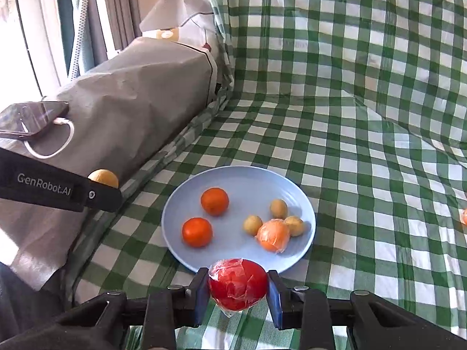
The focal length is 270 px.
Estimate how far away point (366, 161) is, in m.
0.460
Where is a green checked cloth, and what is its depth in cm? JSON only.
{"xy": [382, 90], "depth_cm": 53.2}
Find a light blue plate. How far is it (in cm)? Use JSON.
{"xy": [250, 188], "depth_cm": 40.6}
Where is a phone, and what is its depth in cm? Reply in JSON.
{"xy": [22, 121], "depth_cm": 27.0}
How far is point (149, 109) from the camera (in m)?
0.409
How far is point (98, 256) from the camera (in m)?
0.322
